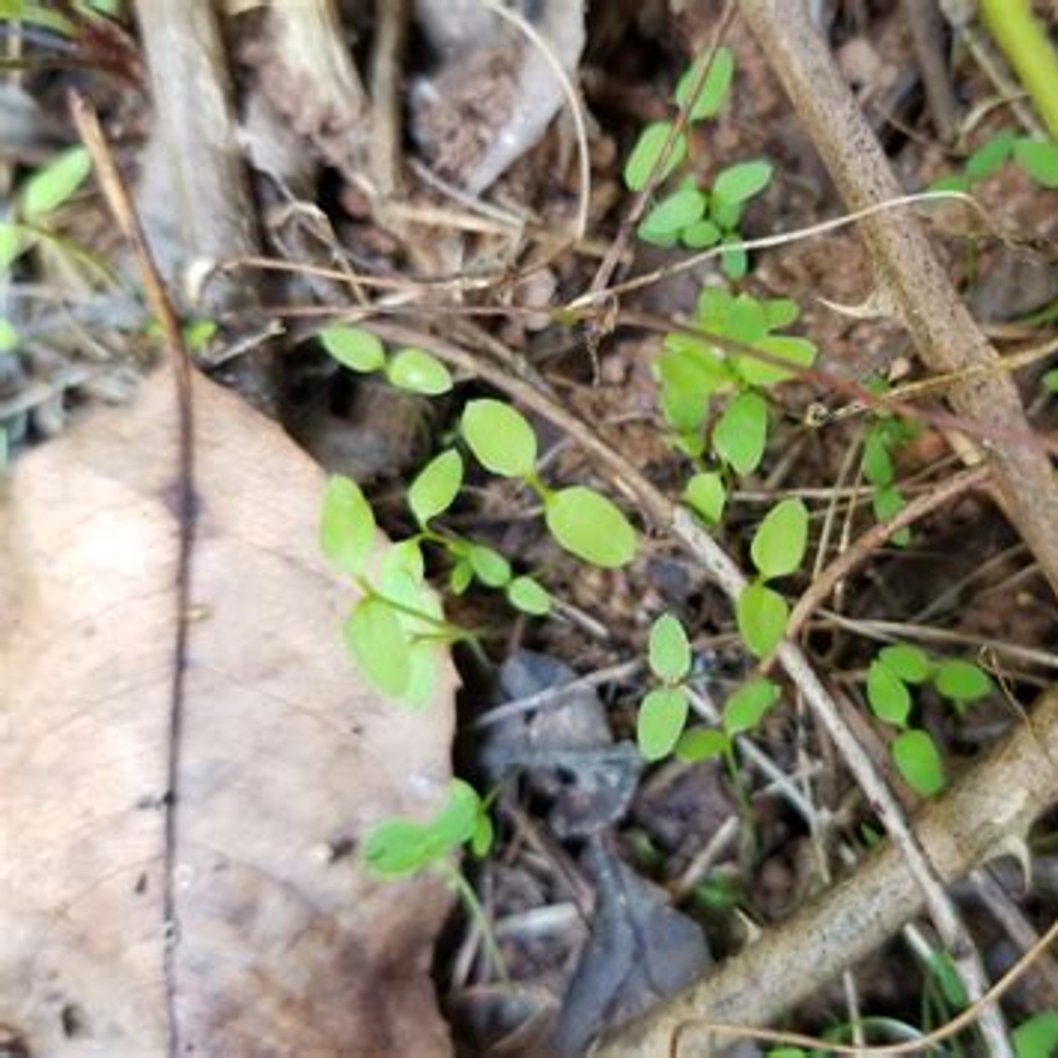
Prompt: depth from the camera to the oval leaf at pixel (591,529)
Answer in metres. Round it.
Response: Approx. 0.21 m.

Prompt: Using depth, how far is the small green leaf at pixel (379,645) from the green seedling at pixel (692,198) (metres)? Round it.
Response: Approx. 0.06 m.

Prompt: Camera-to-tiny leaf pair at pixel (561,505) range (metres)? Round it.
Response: Approx. 0.21 m.

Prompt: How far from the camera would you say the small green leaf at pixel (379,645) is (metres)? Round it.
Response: Approx. 0.21 m.

